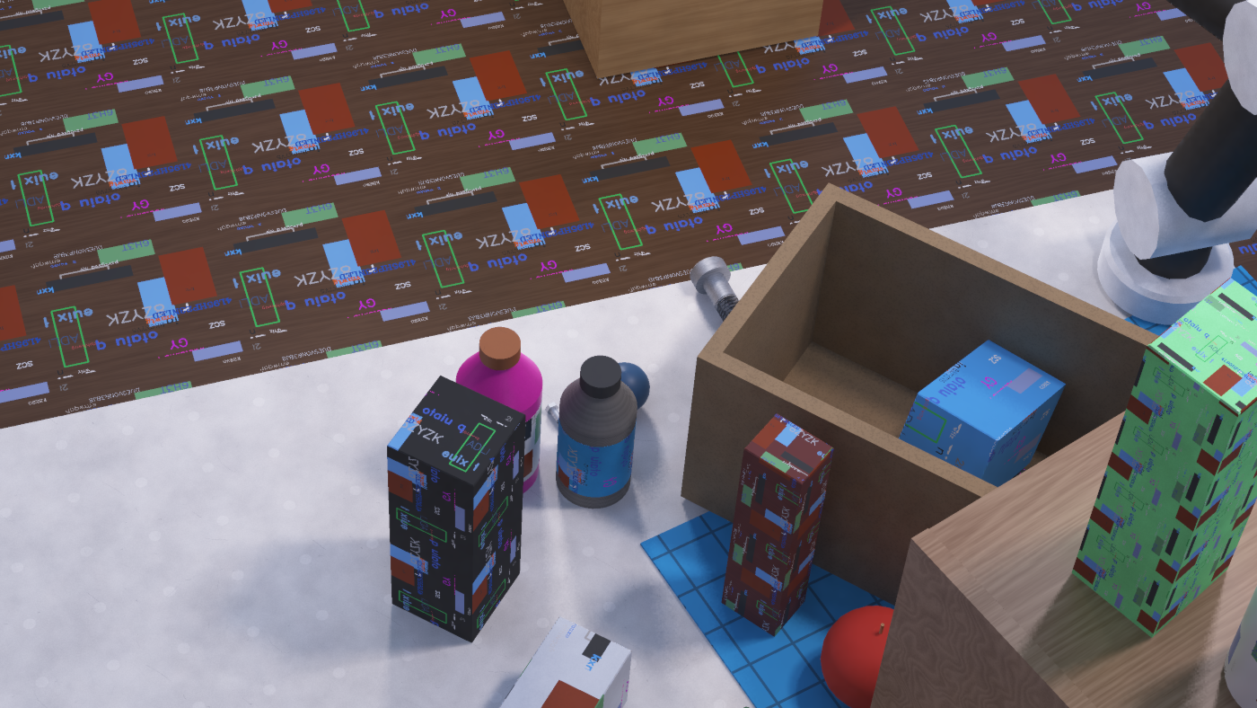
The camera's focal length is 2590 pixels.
**Question:** Which one is more in the foreground, pixel x=1027, y=623 or the box located at x=984, y=413?
**Answer:** pixel x=1027, y=623

**Question:** Check whether pixel x=356, y=691 lies at a greater depth than pixel x=1020, y=99. (Y/N)
**Answer:** N

**Question:** Which sits in front relative to the camera, pixel x=409, y=246 or pixel x=1125, y=178?
**Answer:** pixel x=1125, y=178

